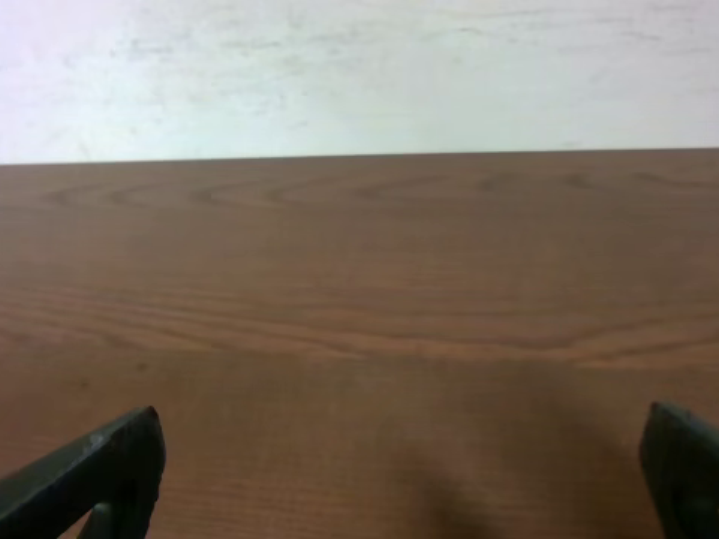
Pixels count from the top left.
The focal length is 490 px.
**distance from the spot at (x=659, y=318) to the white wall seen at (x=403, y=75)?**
Approx. 0.385 meters.

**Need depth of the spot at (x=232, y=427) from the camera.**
Approx. 0.303 meters.

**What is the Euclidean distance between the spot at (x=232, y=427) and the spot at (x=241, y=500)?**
Approx. 0.050 meters.

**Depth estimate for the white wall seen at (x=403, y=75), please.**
Approx. 0.560 meters.

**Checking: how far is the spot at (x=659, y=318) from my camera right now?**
Approx. 0.325 meters.

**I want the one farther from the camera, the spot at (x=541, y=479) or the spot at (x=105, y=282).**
The spot at (x=105, y=282).

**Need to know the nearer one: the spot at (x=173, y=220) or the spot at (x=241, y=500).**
The spot at (x=241, y=500).

